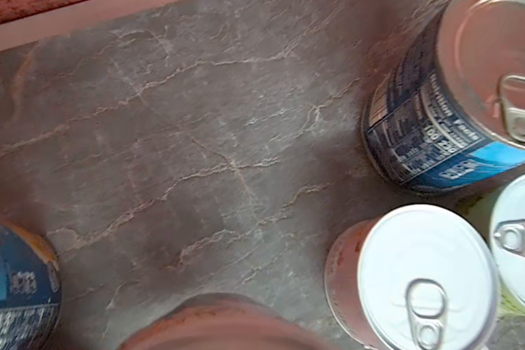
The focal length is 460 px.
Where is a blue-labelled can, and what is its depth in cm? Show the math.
Position in the image: (501, 86)
Endpoints: (450, 1), (514, 166)
Size in pixels = sqrt((514 - 450)^2 + (166 - 1)^2) = 177 px
Physical size ≈ 8.0 cm
Distance = focal length * physical size / size in pixels = 460 * 8.0 / 177 = 20.8 cm
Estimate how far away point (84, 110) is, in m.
0.31
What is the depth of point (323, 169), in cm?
30.9
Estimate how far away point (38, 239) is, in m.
0.27
